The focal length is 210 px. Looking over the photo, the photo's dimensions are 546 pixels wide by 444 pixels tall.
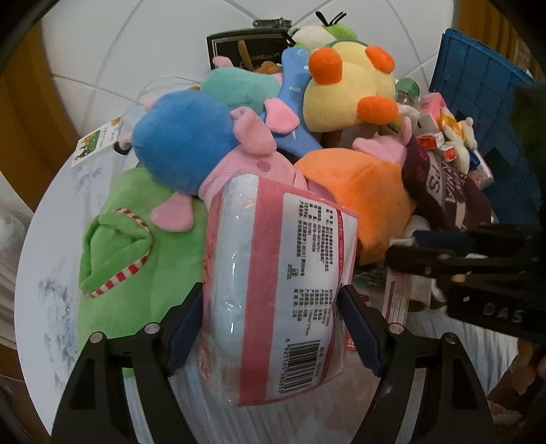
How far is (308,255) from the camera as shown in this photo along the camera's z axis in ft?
0.33

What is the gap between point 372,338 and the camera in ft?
0.23

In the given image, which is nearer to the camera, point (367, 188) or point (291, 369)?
point (291, 369)

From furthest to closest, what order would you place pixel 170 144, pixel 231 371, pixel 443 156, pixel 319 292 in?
pixel 443 156, pixel 170 144, pixel 319 292, pixel 231 371

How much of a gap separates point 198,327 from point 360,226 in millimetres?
129

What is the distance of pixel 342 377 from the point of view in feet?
0.49

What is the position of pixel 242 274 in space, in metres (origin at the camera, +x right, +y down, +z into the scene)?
(-0.012, 0.018, 0.085)

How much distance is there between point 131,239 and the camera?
156mm

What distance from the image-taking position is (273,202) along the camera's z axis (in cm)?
9.4

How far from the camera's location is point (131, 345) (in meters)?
0.06

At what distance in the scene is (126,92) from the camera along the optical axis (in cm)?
43.3

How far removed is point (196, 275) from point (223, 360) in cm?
8.1

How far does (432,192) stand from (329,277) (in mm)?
156

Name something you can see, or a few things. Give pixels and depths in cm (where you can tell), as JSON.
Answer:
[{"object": "white round desk", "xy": [44, 273]}, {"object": "pink-and-white tissue pack", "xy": [276, 283], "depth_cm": 9.0}, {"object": "blue crate", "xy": [485, 113]}]

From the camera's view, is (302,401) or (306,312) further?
(302,401)

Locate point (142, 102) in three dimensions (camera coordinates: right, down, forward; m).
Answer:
(-0.411, -0.407, 0.480)

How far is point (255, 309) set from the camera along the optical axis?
0.278 feet

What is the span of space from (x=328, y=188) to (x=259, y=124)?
75 millimetres
